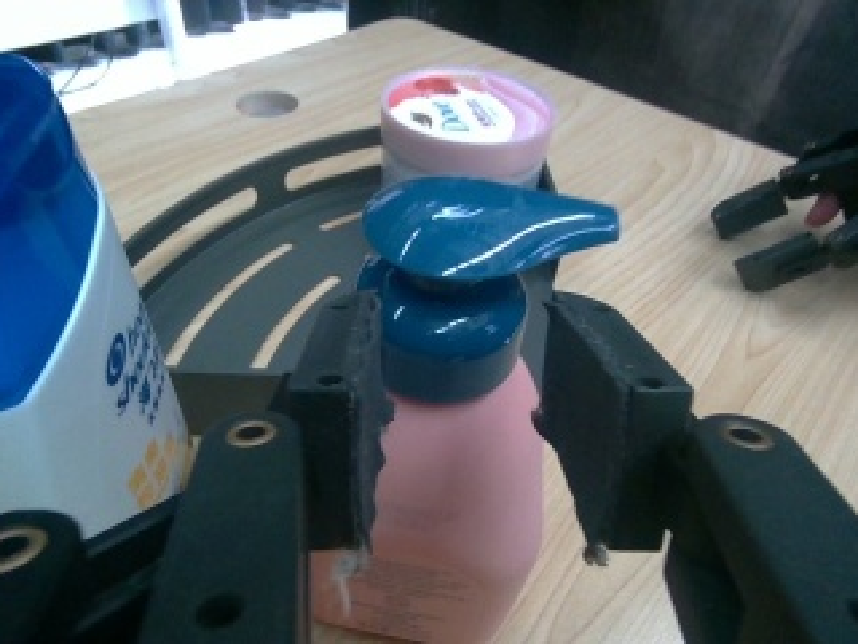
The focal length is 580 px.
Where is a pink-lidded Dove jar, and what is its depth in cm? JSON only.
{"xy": [467, 119], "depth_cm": 30.6}
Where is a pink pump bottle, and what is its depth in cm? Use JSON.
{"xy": [459, 232], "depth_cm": 9.6}
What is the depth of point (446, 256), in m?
0.094
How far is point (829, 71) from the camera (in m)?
1.036
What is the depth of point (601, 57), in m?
1.345
